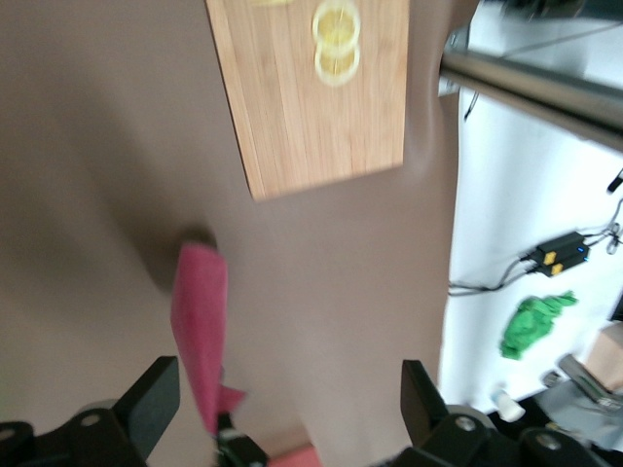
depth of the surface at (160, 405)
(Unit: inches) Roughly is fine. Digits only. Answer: 5
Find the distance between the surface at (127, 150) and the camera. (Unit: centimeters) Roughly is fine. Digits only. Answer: 47
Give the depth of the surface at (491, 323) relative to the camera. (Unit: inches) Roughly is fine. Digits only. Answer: 38
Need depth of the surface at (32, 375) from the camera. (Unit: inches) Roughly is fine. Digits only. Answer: 24
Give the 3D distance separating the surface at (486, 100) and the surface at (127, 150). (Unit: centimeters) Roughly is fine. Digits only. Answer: 53
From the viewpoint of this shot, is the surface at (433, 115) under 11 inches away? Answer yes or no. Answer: No
